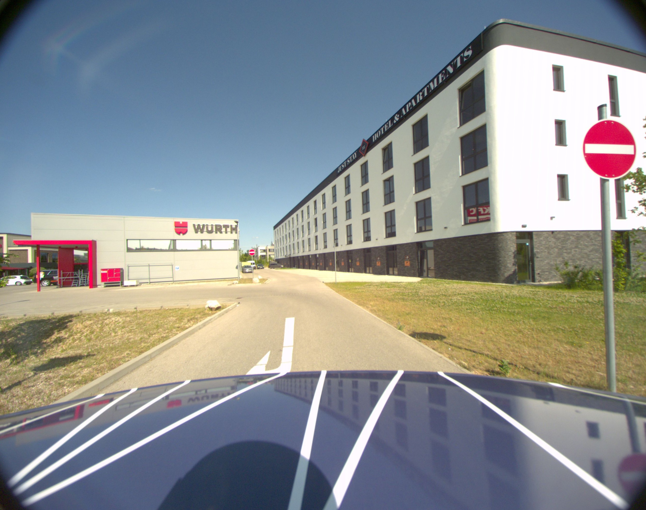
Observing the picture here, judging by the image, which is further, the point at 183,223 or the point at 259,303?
the point at 183,223

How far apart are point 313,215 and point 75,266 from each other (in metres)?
31.3

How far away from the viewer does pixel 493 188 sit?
12742mm

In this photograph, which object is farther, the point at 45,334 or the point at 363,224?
the point at 363,224

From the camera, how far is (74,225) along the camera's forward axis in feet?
66.8

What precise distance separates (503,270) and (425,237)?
5.86 metres

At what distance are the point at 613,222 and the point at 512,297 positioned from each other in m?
12.3

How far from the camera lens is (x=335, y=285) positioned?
51.5ft

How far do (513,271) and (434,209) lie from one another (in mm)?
6413

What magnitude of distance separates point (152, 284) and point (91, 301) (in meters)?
9.09

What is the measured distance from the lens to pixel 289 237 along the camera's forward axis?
60.7 meters

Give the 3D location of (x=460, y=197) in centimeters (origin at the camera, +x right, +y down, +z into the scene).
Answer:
(878, -386, 1461)

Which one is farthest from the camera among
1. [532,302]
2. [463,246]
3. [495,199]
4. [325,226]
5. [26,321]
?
[325,226]

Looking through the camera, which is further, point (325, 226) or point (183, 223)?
point (325, 226)

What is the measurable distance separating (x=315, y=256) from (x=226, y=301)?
2929 cm

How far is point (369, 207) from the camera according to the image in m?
25.4

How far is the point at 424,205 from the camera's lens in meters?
17.6

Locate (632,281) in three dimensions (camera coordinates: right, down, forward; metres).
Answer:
(10.89, 0.84, 8.00)

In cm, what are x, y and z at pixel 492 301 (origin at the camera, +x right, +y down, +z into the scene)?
(580, 151, 783)

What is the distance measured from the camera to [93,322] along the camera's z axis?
8581 mm

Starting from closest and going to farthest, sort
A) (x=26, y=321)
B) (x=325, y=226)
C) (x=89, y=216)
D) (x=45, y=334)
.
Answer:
1. (x=45, y=334)
2. (x=26, y=321)
3. (x=89, y=216)
4. (x=325, y=226)

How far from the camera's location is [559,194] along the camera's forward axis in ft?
43.9

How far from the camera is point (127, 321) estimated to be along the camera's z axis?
830 cm
